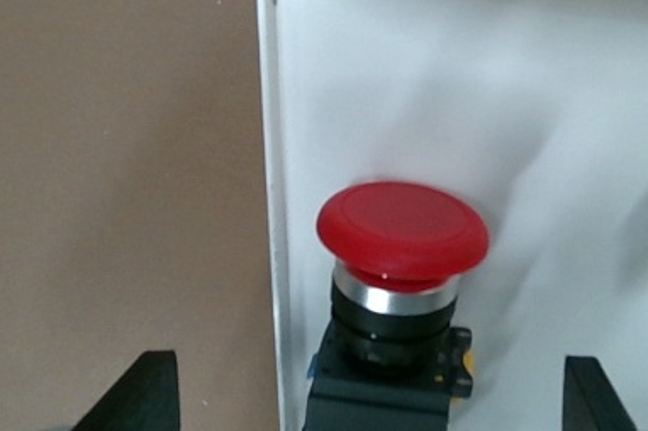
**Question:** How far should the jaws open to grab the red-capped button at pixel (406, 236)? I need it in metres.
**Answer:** 0.029

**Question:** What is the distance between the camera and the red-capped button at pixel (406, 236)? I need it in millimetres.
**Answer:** 159

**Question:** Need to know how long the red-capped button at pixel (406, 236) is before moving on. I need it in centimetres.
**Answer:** 4.2

